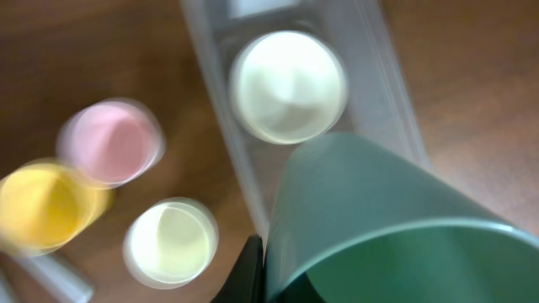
how wide the pink cup @ <112, 142> is? 7.8 cm.
What's the z-distance of the yellow cup @ <38, 206> from the camera? 25.8 cm.
